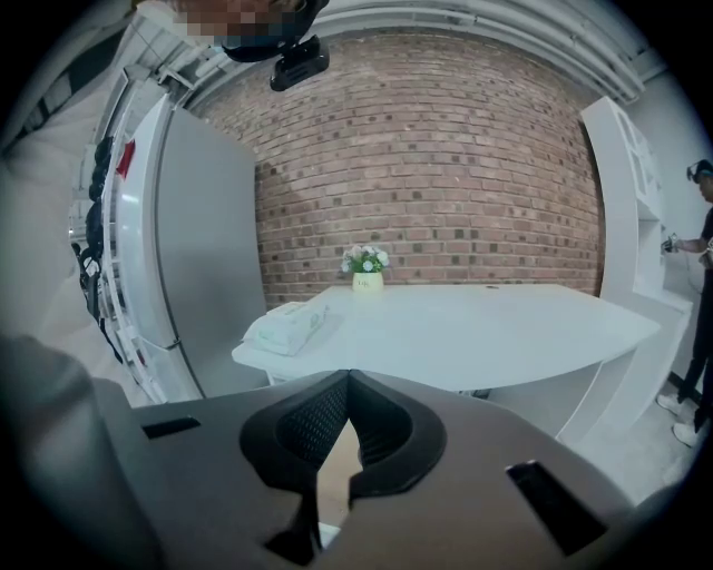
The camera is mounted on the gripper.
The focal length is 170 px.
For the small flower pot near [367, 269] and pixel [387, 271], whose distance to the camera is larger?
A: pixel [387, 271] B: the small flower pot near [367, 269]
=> A
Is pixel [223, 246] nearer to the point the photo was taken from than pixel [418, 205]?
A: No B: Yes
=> B
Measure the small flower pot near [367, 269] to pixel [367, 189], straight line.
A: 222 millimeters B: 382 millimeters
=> B
